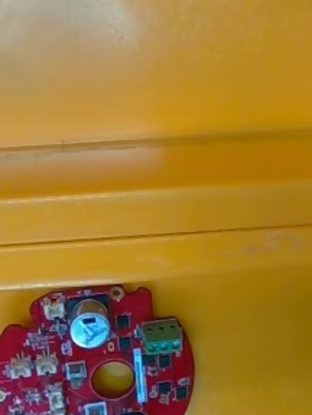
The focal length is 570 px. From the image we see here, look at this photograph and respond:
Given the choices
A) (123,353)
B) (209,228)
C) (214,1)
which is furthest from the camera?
(123,353)

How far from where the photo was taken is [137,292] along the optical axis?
247 millimetres

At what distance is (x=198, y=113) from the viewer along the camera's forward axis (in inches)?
9.07

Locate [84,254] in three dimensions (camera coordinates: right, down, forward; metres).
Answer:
(-0.022, 0.015, 0.180)

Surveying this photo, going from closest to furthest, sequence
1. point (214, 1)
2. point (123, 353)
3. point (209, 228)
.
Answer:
point (209, 228)
point (214, 1)
point (123, 353)

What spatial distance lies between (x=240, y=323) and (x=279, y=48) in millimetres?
120

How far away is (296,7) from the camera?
219 millimetres

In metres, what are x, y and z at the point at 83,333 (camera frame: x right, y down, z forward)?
(-0.029, 0.051, 0.232)

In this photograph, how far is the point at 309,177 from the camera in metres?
0.17

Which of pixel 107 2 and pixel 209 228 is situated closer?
pixel 209 228

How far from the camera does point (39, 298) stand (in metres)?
0.24

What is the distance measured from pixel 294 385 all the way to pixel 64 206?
0.499 ft

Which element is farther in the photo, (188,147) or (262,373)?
(262,373)

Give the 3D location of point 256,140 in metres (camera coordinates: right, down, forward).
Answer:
(0.041, -0.027, 0.228)

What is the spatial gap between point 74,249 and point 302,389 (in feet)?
0.48

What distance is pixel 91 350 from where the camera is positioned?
0.25m

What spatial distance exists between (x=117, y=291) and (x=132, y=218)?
0.254 ft

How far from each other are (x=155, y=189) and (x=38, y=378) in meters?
0.12

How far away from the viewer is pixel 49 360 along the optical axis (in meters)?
0.25

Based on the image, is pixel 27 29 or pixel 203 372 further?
pixel 203 372

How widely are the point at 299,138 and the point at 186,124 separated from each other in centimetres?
4.6

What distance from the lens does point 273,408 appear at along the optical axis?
0.27 meters

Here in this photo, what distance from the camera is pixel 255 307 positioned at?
251mm
